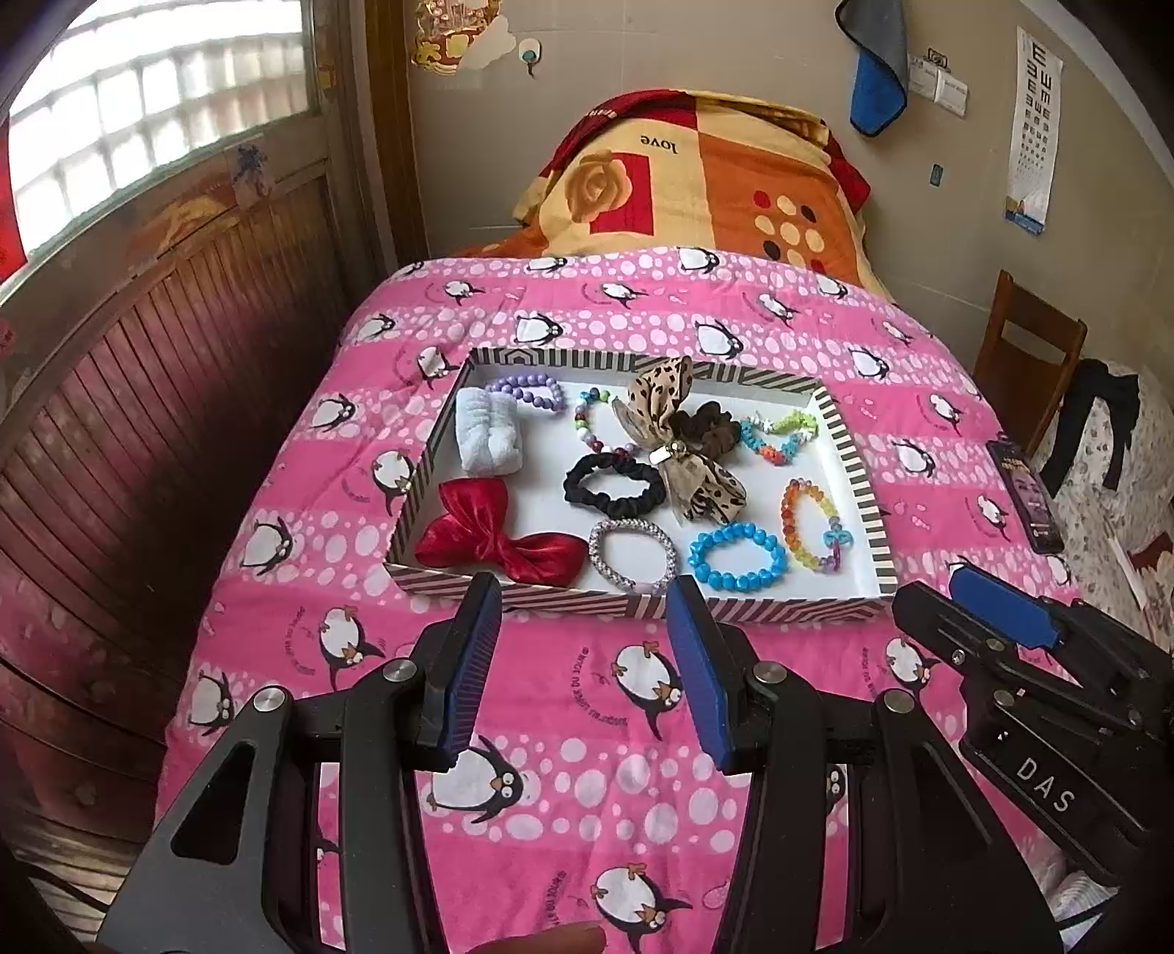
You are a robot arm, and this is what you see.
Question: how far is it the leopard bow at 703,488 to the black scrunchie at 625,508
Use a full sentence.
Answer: The leopard bow at 703,488 and the black scrunchie at 625,508 are 5.9 centimetres apart.

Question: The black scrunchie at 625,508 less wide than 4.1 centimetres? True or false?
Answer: False.

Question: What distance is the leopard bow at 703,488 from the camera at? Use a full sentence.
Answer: Measured from the camera, the leopard bow at 703,488 is 31.3 centimetres away.

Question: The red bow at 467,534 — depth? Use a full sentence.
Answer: The camera is separated from the red bow at 467,534 by 28.1 centimetres.

